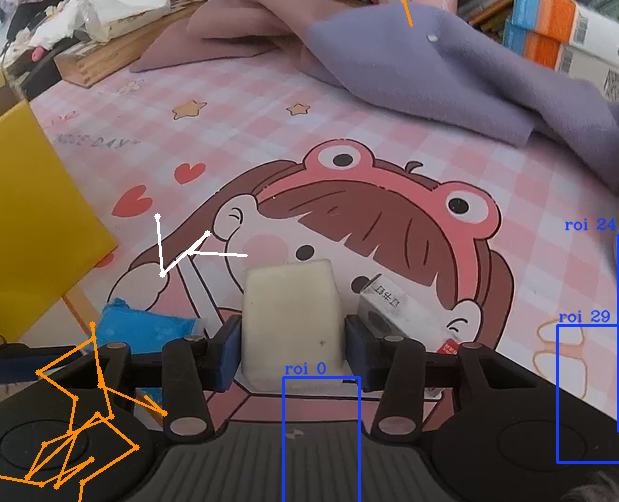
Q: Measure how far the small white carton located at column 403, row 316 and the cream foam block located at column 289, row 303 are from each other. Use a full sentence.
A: The vector from the small white carton located at column 403, row 316 to the cream foam block located at column 289, row 303 has a length of 5 centimetres.
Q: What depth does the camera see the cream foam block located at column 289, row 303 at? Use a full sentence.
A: The camera depth at the cream foam block located at column 289, row 303 is 14 centimetres.
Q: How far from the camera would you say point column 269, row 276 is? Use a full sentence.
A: Relative to the camera, point column 269, row 276 sits at a depth of 15 centimetres.
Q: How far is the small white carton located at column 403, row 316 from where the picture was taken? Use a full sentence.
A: As far as I can tell, the small white carton located at column 403, row 316 is 14 centimetres from the camera.
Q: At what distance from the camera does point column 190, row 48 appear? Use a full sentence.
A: The estimated depth of point column 190, row 48 from the camera is 37 centimetres.
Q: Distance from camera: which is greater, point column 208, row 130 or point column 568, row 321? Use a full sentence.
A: Between point column 208, row 130 and point column 568, row 321, the greater distance from the camera belongs to point column 208, row 130.
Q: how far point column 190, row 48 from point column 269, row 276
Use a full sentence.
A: From point column 190, row 48 to point column 269, row 276 it is 36 centimetres.
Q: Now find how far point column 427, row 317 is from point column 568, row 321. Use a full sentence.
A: Measured in 3D, the distance from point column 568, row 321 to point column 427, row 317 is 10 centimetres.
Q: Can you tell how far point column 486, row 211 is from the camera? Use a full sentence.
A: Point column 486, row 211 has a depth from the camera of 21 centimetres.
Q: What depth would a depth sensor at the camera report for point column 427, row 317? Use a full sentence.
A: As far as I can tell, point column 427, row 317 is 14 centimetres from the camera.
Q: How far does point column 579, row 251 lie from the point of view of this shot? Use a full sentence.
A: Seen from the camera, point column 579, row 251 lies at a depth of 18 centimetres.
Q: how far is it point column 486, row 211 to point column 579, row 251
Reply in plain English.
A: Straight-line distance, point column 486, row 211 to point column 579, row 251: 7 centimetres.
